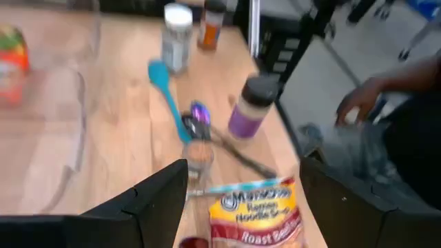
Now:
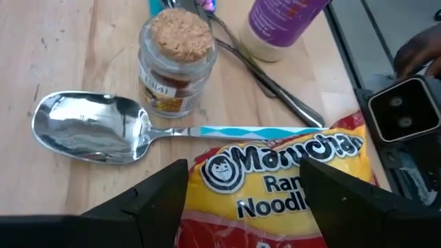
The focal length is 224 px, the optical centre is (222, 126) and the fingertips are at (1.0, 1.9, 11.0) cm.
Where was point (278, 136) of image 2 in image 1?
[250, 189]
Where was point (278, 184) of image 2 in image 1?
[253, 206]
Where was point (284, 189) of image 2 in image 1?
[256, 208]
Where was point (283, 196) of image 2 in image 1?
[254, 212]
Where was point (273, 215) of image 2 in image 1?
[251, 220]
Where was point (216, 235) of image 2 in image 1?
[227, 230]
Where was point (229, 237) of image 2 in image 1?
[232, 230]
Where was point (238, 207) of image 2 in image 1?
[236, 217]
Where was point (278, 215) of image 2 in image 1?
[253, 220]
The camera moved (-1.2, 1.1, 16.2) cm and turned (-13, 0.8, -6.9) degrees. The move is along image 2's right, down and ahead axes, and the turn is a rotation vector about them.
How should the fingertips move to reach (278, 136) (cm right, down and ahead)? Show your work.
In image 1: (250, 189)
Lens distortion: small
Without the rotation = (250, 189) rotated by (13, -0.8, 6.9) degrees = (241, 139)
Disparity in x = 241 − 278 = -37 px
Pixels from centre = 241 − 222 = 19 px
Depth = (focal length × move right − pixels from centre × move ahead) ÷ disparity = (224 × (-1.2) − 19 × 16.2) ÷ (-37) = (-268.8 − 307.8) ÷ (-37) = -576.6 ÷ (-37) = 15.6 cm
Right of the camera = (x − centre x) × depth ÷ focal length = (278 − 222) × 15.6 ÷ 224 = 3.9 cm
Down from the camera = (y − centre y) × depth ÷ focal length = (136 − 126) × 15.6 ÷ 224 = 0.7 cm
From the fingertips = (right, down, depth) − fingertips = (3.9, 0.7, 15.6) − (1.0, 1.9, 11.0) = (2.9, -1.2, 4.6) cm
Between the fingers? no
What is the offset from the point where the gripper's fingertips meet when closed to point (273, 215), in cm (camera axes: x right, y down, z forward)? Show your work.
In image 1: (251, 220)
Lens distortion: small
Without the rotation = (251, 220) rotated by (13, -0.8, 6.9) degrees = (238, 167)
Disparity in y = 167 − 215 = -48 px
Pixels from centre = 167 − 126 = 41 px
Depth = (focal length × move down − pixels from centre × move ahead) ÷ disparity = (224 × 1.1 − 41 × 16.2) ÷ (-48) = (246.4 − 664.2) ÷ (-48) = -417.8 ÷ (-48) = 8.7 cm
Right of the camera = (x − centre x) × depth ÷ focal length = (273 − 222) × 8.7 ÷ 224 = 2.0 cm
Down from the camera = (y − centre y) × depth ÷ focal length = (215 − 126) × 8.7 ÷ 224 = 3.5 cm
From the fingertips = (right, down, depth) − fingertips = (2.0, 3.5, 8.7) − (1.0, 1.9, 11.0) = (1.0, 1.6, -2.3) cm
Between the fingers? maybe
